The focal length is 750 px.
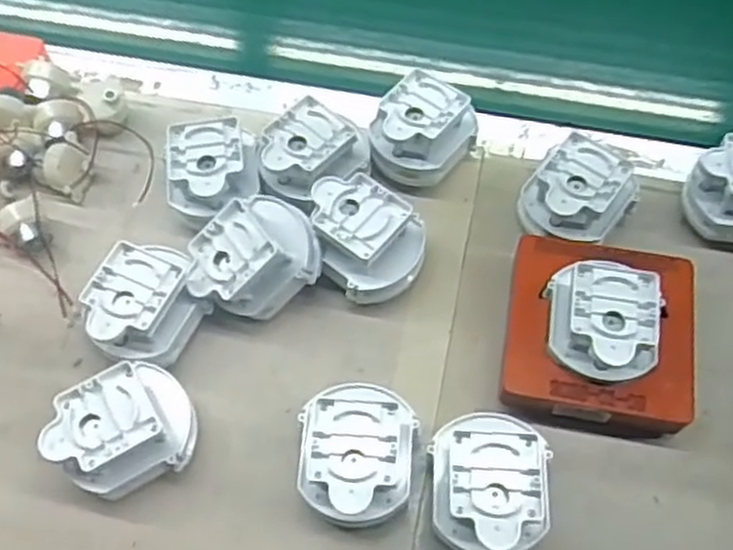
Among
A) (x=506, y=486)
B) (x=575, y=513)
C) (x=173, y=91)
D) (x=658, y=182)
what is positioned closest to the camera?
(x=506, y=486)

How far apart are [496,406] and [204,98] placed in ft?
0.973

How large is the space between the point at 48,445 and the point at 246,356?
0.119m

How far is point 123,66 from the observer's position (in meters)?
0.547

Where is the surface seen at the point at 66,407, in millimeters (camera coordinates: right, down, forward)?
(-152, 67, 381)

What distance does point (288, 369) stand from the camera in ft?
1.451

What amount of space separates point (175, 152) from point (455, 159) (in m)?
0.174

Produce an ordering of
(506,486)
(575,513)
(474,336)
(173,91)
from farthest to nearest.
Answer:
(173,91) → (474,336) → (575,513) → (506,486)

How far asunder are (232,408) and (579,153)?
25.0 centimetres

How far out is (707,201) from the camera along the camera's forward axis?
449mm

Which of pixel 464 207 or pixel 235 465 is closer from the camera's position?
pixel 235 465

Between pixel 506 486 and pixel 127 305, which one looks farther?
pixel 127 305

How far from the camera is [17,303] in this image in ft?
1.499

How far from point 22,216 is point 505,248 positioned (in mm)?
294

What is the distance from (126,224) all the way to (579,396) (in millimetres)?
296

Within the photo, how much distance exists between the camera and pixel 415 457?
0.406 m

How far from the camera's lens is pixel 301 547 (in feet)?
1.292

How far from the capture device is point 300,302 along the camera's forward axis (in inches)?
18.01

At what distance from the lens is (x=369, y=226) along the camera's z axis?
16.71 inches

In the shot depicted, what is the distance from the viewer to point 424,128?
0.453 metres

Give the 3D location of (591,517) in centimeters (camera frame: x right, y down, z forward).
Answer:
(11.8, 12.7, 39.5)

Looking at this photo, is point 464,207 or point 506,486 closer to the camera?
point 506,486

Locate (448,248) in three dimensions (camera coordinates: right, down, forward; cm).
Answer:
(5.1, -1.7, 47.0)
